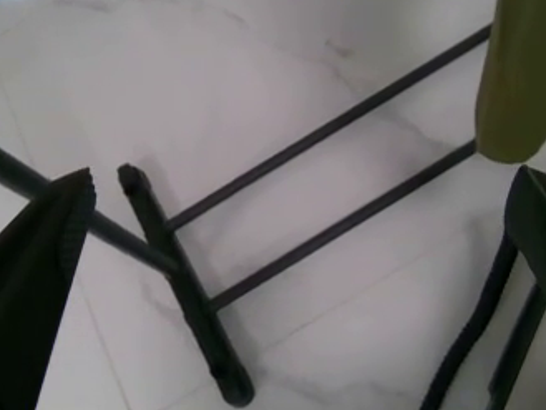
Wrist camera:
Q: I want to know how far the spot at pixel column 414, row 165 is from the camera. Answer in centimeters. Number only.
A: 79.4
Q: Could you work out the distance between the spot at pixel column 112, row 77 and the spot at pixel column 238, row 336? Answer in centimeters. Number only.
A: 51.3
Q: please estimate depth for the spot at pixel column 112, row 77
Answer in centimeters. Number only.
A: 95.2
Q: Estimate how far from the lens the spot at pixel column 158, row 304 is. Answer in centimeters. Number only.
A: 79.0
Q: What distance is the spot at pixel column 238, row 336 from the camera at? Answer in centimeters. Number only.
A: 75.6
